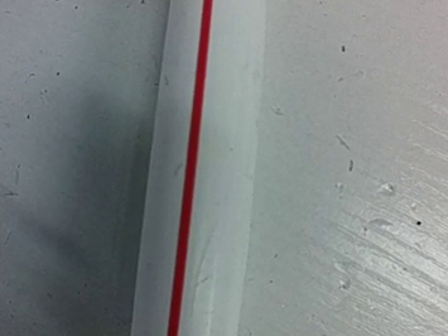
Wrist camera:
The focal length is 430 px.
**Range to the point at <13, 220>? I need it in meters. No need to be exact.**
0.12

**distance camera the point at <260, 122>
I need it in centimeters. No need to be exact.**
12

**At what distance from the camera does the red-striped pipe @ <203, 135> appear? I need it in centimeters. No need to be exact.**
11

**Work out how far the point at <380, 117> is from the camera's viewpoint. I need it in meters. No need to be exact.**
0.11

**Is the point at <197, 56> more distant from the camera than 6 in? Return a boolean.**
false

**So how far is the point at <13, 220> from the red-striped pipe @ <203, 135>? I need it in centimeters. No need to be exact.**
7

